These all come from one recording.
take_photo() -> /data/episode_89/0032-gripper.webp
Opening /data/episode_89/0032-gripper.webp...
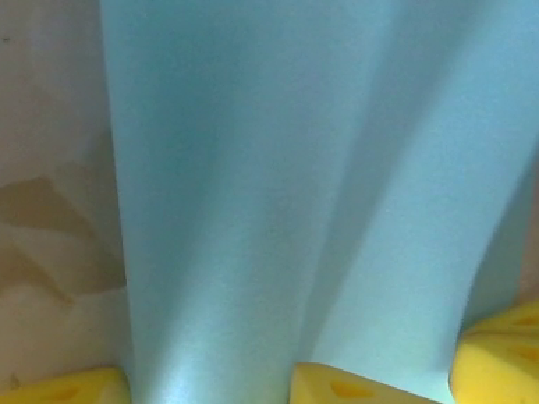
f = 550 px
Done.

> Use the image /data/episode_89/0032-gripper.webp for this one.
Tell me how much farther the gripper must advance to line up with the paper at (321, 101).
0.6 inches.
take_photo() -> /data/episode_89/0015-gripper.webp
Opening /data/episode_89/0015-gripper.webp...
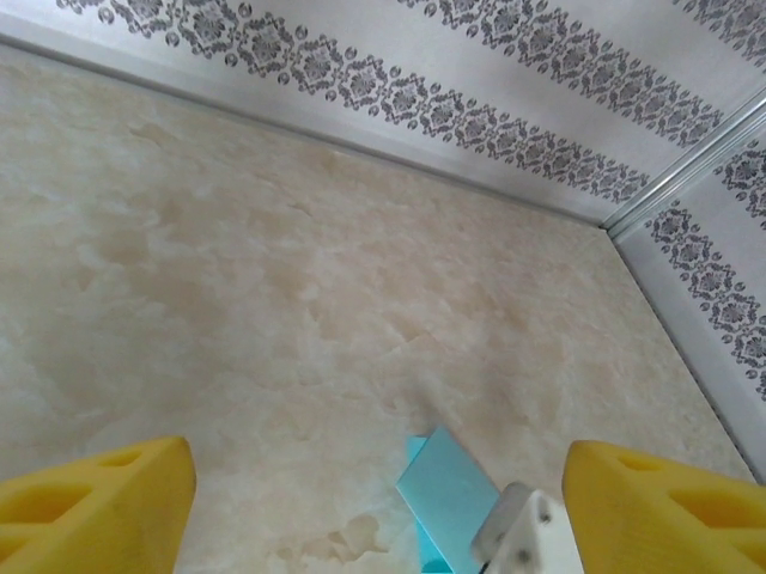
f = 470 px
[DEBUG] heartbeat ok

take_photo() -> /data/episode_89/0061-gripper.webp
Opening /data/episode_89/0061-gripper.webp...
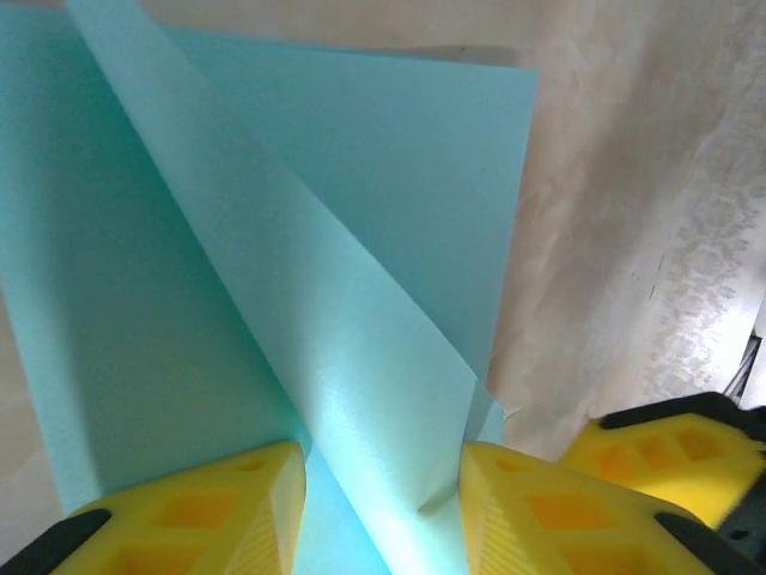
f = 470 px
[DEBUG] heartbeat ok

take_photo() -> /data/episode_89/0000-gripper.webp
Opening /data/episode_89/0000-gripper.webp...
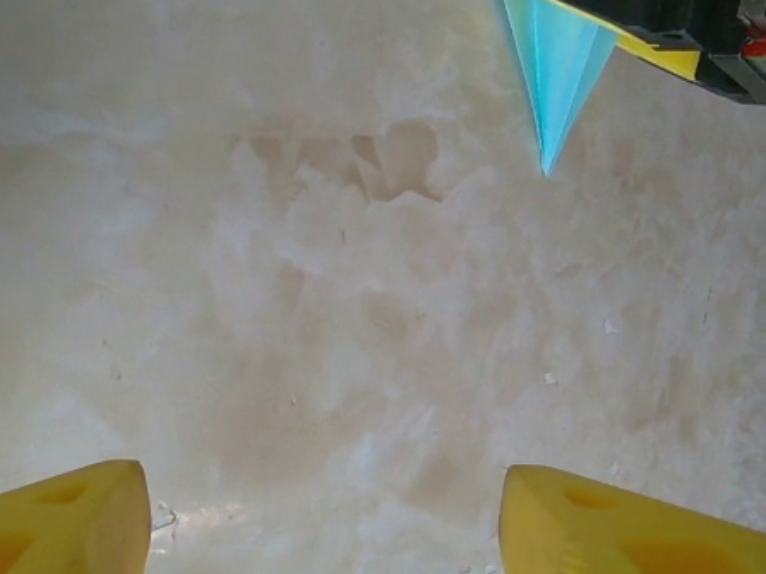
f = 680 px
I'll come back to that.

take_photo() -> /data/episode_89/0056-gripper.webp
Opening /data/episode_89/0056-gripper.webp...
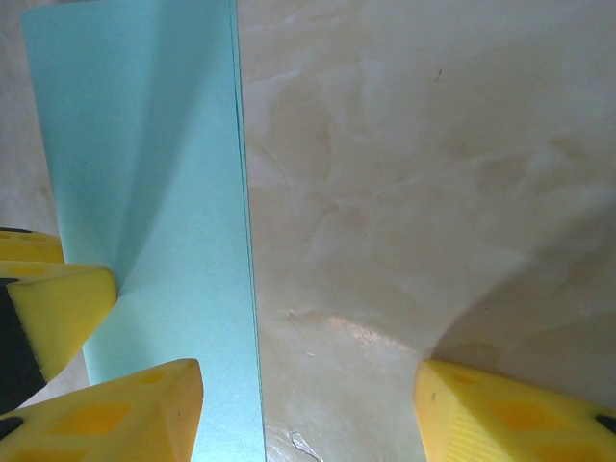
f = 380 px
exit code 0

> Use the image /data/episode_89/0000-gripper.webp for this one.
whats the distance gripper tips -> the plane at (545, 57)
8.4 inches.
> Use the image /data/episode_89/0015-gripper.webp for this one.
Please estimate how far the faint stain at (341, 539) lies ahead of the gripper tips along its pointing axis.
5.6 inches.
